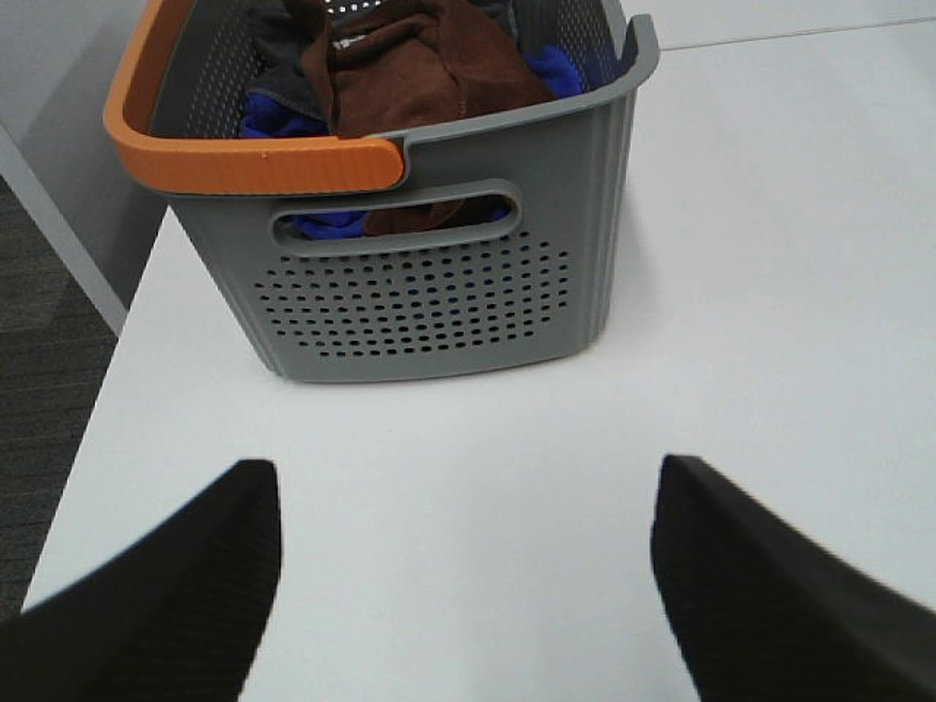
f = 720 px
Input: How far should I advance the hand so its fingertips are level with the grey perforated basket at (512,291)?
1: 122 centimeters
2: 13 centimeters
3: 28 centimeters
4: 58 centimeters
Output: 3: 28 centimeters
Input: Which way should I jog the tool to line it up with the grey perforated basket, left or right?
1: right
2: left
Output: 1: right
